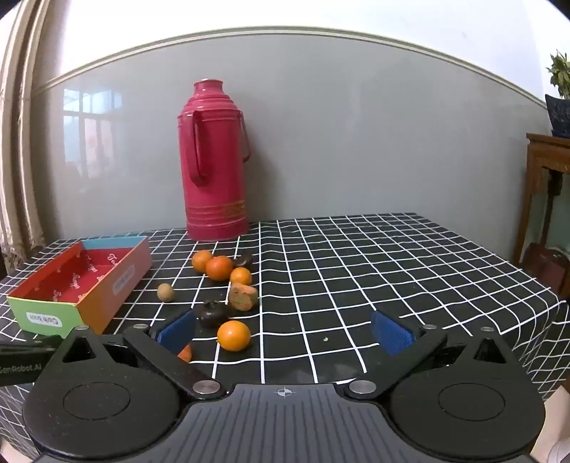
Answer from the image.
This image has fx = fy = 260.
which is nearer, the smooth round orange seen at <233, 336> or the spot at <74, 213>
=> The smooth round orange seen at <233, 336>.
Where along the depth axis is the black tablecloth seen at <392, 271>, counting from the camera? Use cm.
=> 40.1 centimeters.
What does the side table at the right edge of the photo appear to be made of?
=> It appears to be made of wood.
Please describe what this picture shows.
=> The picture shows a table covered with a dark cloth patterned with a white grid, on which stand a tall red flask, an open box and several small round items, some of them orange, with a black gripper in the foreground and a plant on a side table to the right.
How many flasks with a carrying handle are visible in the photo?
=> There is one flask with a carrying handle.
